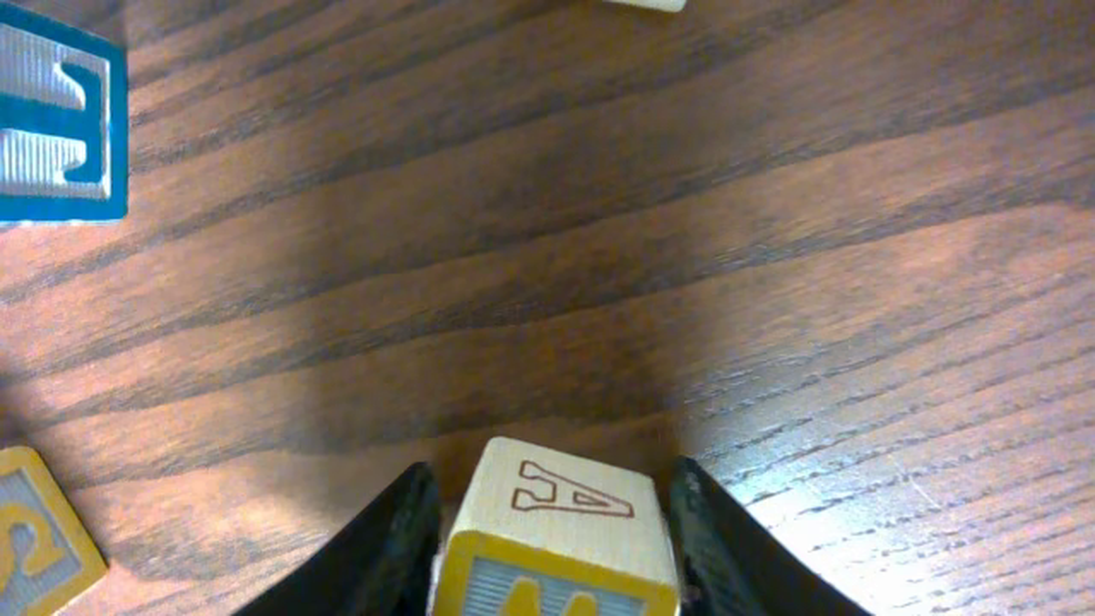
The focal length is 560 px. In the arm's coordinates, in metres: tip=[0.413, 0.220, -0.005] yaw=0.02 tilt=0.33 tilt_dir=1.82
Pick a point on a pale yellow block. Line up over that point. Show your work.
Pale yellow block: pixel (560, 533)
Going straight down, the gripper lands at: (541, 509)
Gap right in the picture ≈ 0.004 m
Gap up in the picture ≈ 0.006 m, after correcting for the viewing angle (in raw pixels, the point is below the landing spot)
Picture right, in the arm's axes = (cos(yaw), sin(yaw)) = (cos(0.02), sin(0.02)) = (1.000, 0.020)
Picture up, in the arm's axes = (-sin(yaw), cos(yaw)) = (-0.020, 1.000)
Move = gap right * picture right + gap up * picture up = 0.004 * (1.000, 0.020) + 0.006 * (-0.020, 1.000) = (0.004, 0.006) m
Target = tip + move = (0.413, 0.220) + (0.004, 0.006) = (0.417, 0.226) m
Length of the move = sqrt(0.004^2 + 0.006^2) = 0.007 m
Lined up already (within 0.02 m)? 0.007 < 0.02, so yes
